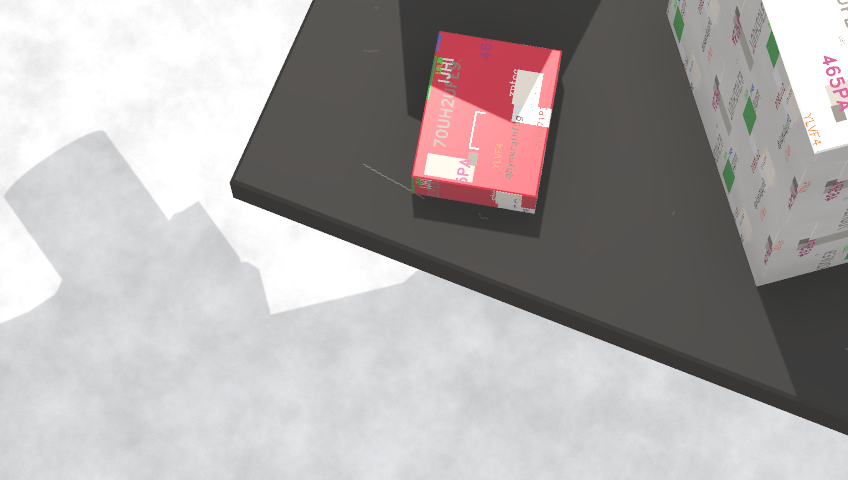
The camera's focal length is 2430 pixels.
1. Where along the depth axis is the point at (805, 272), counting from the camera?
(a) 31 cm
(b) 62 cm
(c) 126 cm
c
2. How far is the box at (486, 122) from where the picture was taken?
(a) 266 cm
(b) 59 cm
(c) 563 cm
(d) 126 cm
d
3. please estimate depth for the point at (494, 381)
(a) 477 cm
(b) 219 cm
b
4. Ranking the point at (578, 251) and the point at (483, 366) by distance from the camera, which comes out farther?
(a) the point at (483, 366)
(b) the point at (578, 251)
a
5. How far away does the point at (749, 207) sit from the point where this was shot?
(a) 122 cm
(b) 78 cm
a
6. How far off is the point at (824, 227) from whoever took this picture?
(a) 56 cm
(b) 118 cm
b
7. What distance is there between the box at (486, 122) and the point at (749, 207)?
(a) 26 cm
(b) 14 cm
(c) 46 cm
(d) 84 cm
b
